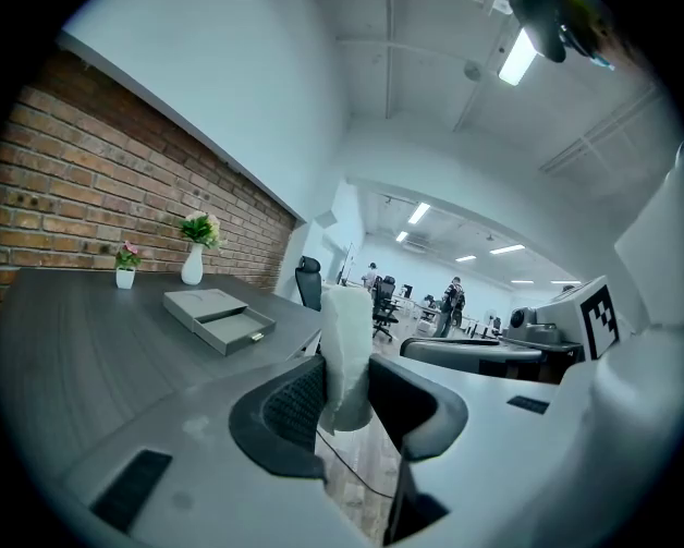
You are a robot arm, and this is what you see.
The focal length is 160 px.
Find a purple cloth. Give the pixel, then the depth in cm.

no purple cloth visible

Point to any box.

(217, 316)

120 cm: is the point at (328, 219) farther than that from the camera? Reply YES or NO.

YES

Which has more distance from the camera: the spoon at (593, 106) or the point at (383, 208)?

spoon not visible

